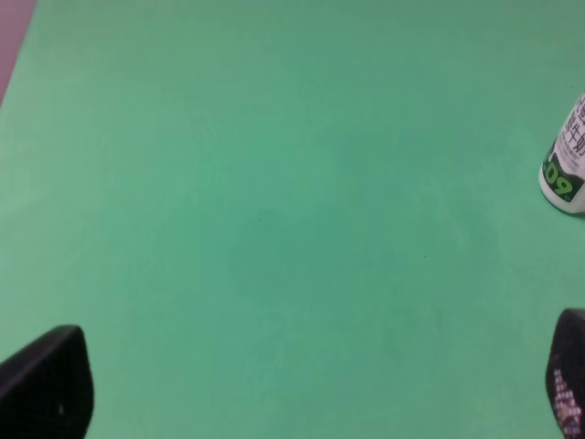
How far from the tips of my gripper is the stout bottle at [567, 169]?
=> about 31.3 centimetres
